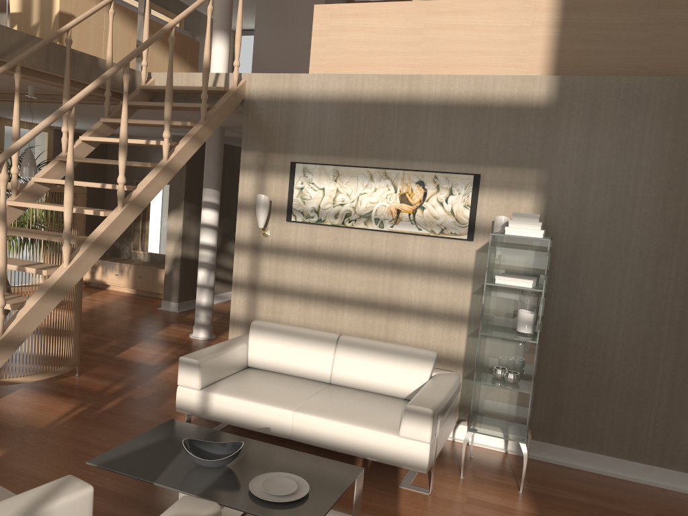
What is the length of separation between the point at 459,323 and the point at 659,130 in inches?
73.6

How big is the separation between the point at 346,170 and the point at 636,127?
2.07 meters

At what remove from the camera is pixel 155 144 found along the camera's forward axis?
171 inches

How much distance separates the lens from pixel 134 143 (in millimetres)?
4404

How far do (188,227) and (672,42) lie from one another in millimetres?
6071

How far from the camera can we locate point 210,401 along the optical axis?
3.97m

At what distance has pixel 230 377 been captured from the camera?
4265mm

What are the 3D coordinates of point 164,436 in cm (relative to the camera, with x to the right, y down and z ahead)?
(-102, 102, 341)

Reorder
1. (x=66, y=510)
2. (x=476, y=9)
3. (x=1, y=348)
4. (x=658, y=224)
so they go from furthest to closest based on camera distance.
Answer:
(x=476, y=9) → (x=658, y=224) → (x=1, y=348) → (x=66, y=510)

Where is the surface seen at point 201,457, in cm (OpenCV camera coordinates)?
(-75, 105, 314)

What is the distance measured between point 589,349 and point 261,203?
8.85 ft

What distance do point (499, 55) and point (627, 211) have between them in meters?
1.46

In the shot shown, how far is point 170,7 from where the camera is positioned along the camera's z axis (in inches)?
424

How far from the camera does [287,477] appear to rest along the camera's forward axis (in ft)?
9.93

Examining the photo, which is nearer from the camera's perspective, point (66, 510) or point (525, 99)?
point (66, 510)

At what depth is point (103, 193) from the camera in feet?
32.1

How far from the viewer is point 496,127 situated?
427 cm

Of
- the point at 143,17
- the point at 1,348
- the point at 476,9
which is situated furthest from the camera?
the point at 143,17

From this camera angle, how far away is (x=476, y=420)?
4.02 m

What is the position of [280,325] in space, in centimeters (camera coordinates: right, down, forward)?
(-48, 51, 454)

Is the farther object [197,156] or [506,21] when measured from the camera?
[197,156]

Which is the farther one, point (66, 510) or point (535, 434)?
point (535, 434)

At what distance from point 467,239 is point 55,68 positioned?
3336 millimetres
